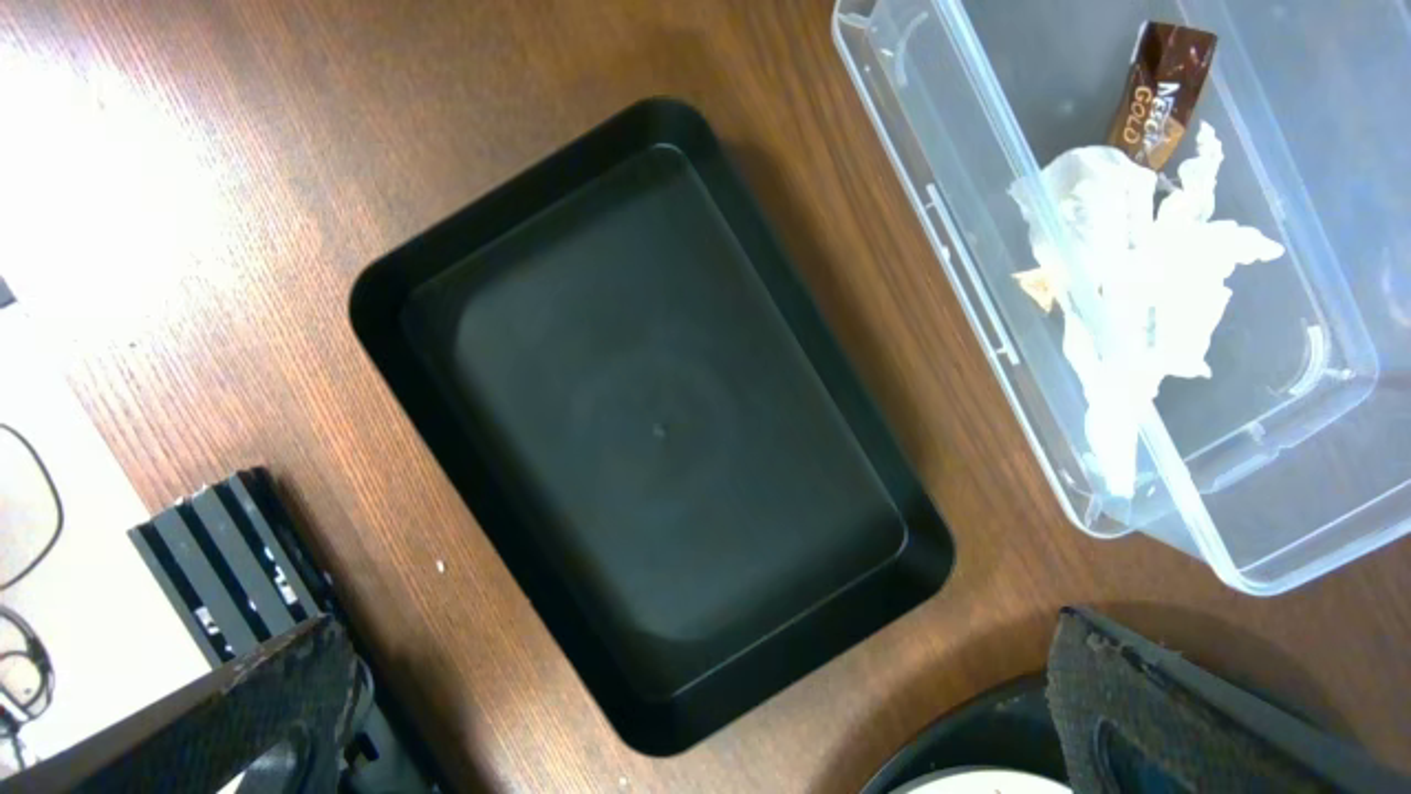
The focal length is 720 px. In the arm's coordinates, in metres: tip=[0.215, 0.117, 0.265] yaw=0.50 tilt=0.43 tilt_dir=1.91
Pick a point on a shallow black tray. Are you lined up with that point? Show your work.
Shallow black tray: at (589, 329)
Spot straight below the gripper: (664, 446)
Error right in the picture ≈ -0.038 m
Error up in the picture ≈ 0.060 m
Picture right, in the arm's axes = (cos(yaw), sin(yaw)) = (cos(0.50), sin(0.50)) = (0.878, 0.479)
Picture up, in the arm's axes = (-sin(yaw), cos(yaw)) = (-0.479, 0.878)
Move = error right × picture right + error up × picture up = -0.038 × (0.878, 0.479) + 0.060 × (-0.479, 0.878) = (-0.062, 0.034) m
New position = tip + move = (0.215, 0.117) + (-0.062, 0.034) = (0.153, 0.151) m
Length of the move = √((-0.062)² + 0.034²) = 0.071 m
Lined up (within 0.02 m)? 0.071 ≥ 0.02, so no
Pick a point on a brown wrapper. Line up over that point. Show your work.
Brown wrapper: at (1173, 54)
Spot straight below the gripper: (664, 446)
Error right in the picture ≈ 0.252 m
Error up in the picture ≈ 0.201 m
Picture right, in the arm's axes = (cos(yaw), sin(yaw)) = (cos(0.50), sin(0.50)) = (0.878, 0.479)
Picture up, in the arm's axes = (-sin(yaw), cos(yaw)) = (-0.479, 0.878)
Move = error right × picture right + error up × picture up = 0.252 × (0.878, 0.479) + 0.201 × (-0.479, 0.878) = (0.125, 0.297) m
New position = tip + move = (0.215, 0.117) + (0.125, 0.297) = (0.340, 0.414) m
Length of the move = √(0.125² + 0.297²) = 0.322 m
Lined up before the move (within 0.02 m)? 0.322 ≥ 0.02, so no
